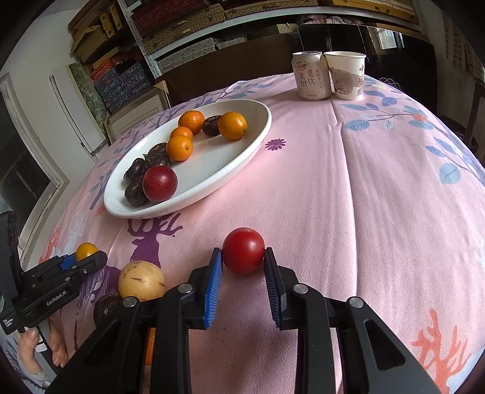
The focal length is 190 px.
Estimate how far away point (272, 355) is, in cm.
8.4
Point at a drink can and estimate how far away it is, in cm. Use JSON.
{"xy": [311, 76], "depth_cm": 24.1}
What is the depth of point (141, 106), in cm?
99.9
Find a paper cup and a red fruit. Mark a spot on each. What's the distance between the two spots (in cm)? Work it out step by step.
Paper cup: pixel (347, 76), depth ~ 20.9 cm
Red fruit: pixel (243, 255), depth ~ 11.3 cm
Difference in the image plane ~ 29.0 cm
Depth difference = 20.9 - 11.3 = 9.6 cm
Straight-line distance = sqrt(difference in the image plane**2 + depth difference**2) = sqrt(29.0**2 + 9.6**2) = 30.5 cm
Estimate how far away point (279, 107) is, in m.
0.284
